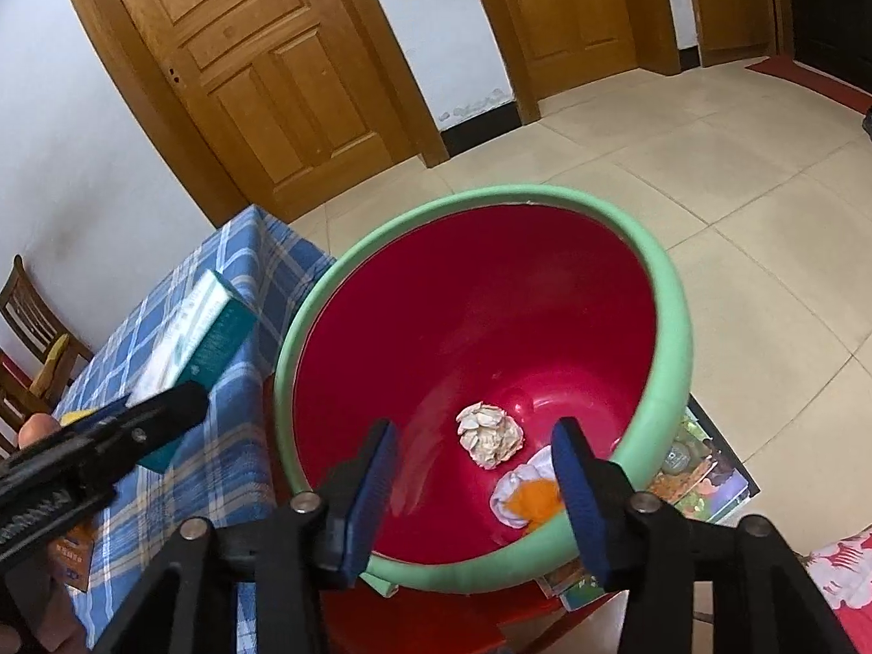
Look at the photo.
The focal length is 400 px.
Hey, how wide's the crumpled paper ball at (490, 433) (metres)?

That'd be about 0.069 m.

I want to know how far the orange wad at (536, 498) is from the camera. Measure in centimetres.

30.9 cm from the camera.

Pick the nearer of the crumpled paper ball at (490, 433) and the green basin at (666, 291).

Looks like the green basin.

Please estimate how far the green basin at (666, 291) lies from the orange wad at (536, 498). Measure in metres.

Close to 0.227 m.

